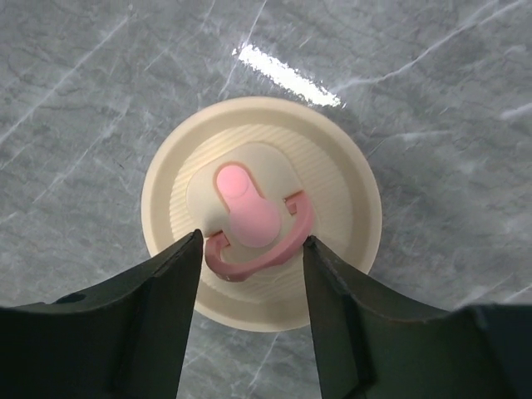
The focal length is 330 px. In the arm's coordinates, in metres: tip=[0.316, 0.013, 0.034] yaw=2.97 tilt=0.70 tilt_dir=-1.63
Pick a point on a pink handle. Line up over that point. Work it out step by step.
Pink handle: at (298, 204)
Going straight down, the gripper lands at: (254, 234)
Offset right in the image ≈ 0.020 m
Offset up in the image ≈ 0.016 m
Image right, in the arm's axes = (cos(yaw), sin(yaw)) = (cos(2.97), sin(2.97)) = (-0.985, 0.171)
Image up, in the arm's axes = (-sin(yaw), cos(yaw)) = (-0.171, -0.985)
Move = offset right * image right + offset up * image up = 0.020 * (-0.985, 0.171) + 0.016 * (-0.171, -0.985) = (-0.022, -0.012) m
Target = tip + move = (0.316, 0.013) + (-0.022, -0.012) = (0.294, 0.001) m
Distance to move = sqrt((-0.022)^2 + (-0.012)^2) = 0.025 m
Already lined up (within 0.02 m)? 0.025 >= 0.02, so no
